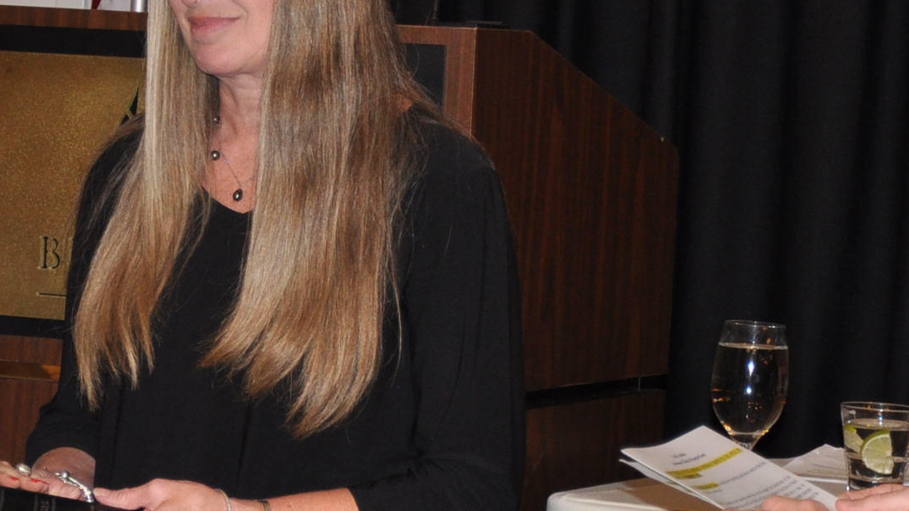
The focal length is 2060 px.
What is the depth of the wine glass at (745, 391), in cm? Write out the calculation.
Opposite edges: (759, 320), (742, 445)
Actual span ~ 16.2 cm
Span in pixels = sqrt((759 - 742)**2 + (445 - 320)**2) = 126 px
Distance = focal length * actual span / span in pixels = 2060 * 16.2 / 126 = 264.9 cm
